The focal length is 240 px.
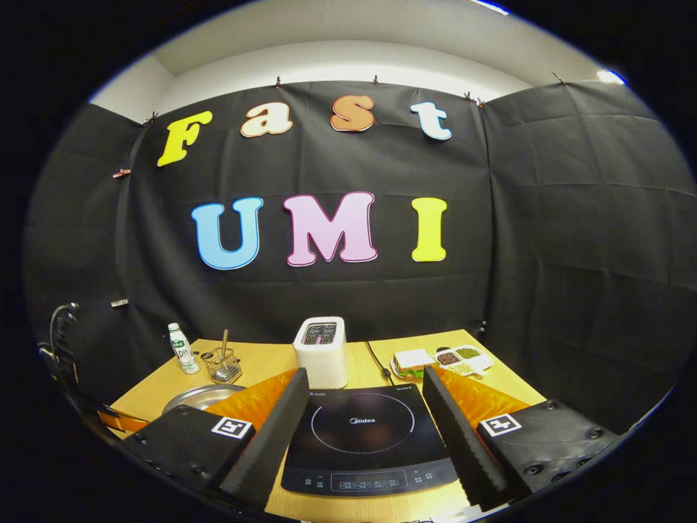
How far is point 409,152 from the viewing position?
3.179 ft

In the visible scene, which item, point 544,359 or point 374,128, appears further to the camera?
point 374,128

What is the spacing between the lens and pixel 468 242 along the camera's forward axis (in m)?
1.02

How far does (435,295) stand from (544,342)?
59.0 cm

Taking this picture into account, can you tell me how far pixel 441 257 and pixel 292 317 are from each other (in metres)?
0.73

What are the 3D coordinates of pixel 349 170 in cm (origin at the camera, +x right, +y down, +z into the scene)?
(-0.1, -44.7, 94.7)

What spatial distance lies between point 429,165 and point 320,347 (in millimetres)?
985

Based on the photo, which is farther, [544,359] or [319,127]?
[319,127]

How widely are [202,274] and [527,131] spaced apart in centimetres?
167.5

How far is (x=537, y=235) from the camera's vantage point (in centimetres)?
74.3

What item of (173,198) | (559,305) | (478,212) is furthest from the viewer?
(478,212)

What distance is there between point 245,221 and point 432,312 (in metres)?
0.95

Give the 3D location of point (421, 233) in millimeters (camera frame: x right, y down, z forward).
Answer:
(321, -142, 998)

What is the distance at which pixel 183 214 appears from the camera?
33.13 inches

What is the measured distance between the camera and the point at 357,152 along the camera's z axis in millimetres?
946

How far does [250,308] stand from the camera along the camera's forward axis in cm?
94.2

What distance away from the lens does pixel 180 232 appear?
33.35 inches

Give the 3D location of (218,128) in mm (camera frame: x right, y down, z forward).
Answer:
(-662, -751, 843)

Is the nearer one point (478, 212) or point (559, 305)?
point (559, 305)

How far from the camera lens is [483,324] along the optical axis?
106.7 centimetres

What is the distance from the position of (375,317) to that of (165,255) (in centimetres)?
103.1

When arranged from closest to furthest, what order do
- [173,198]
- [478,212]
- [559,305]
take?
1. [559,305]
2. [173,198]
3. [478,212]

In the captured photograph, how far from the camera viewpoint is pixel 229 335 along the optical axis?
939 mm
